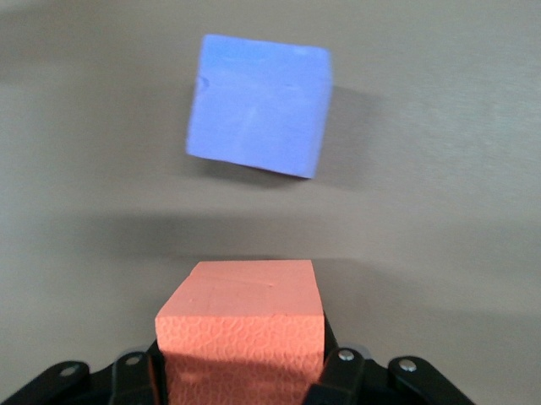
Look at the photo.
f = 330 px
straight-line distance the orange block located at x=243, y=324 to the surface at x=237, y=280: 0.035 m.
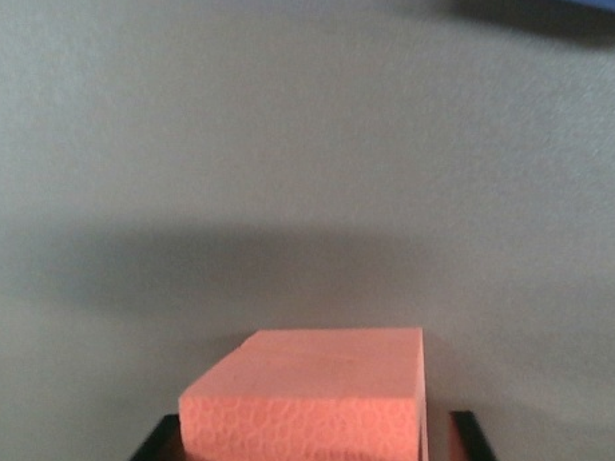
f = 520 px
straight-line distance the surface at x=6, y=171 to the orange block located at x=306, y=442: 0.163 m.
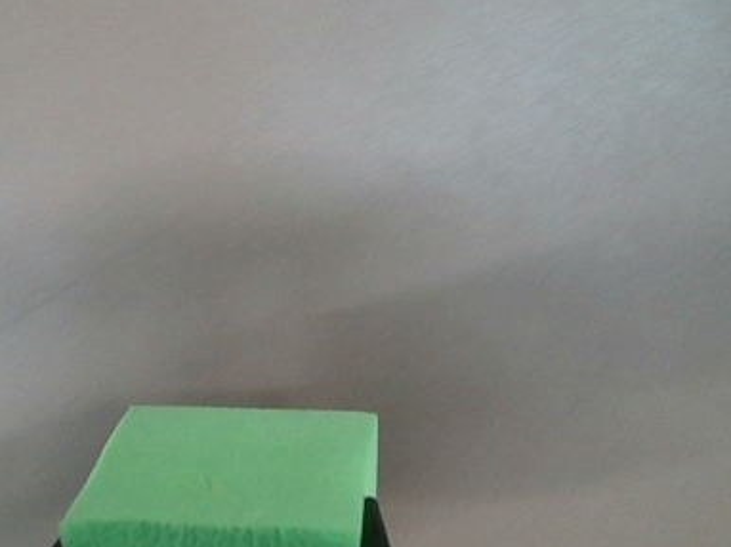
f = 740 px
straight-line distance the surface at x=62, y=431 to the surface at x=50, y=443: 0.006 m.
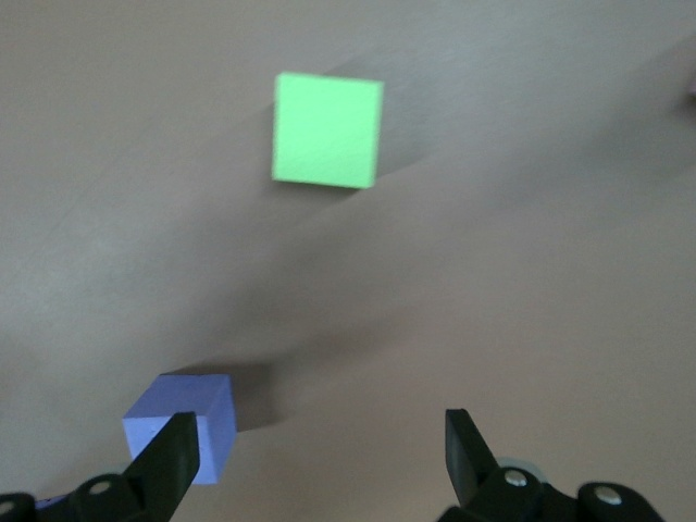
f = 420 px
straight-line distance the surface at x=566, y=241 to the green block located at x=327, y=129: 0.199 m.
